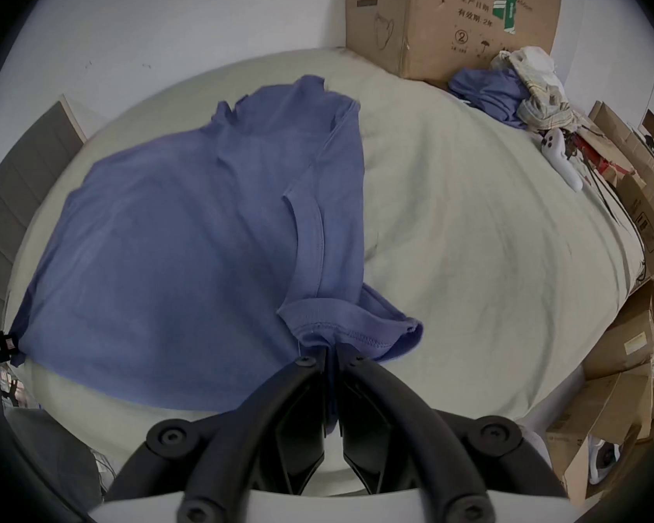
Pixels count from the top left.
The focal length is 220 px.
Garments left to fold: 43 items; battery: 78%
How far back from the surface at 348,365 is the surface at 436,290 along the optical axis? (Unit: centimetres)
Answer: 5.8 centimeters.
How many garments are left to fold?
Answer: 43 items
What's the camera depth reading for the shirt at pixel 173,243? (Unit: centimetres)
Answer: Roughly 16.6 centimeters.
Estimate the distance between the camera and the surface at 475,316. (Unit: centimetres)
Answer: 12.7 centimeters or so.
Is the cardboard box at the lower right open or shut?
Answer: The cardboard box at the lower right is open.
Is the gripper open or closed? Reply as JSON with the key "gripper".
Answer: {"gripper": "closed"}
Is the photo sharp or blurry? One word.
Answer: Sharp
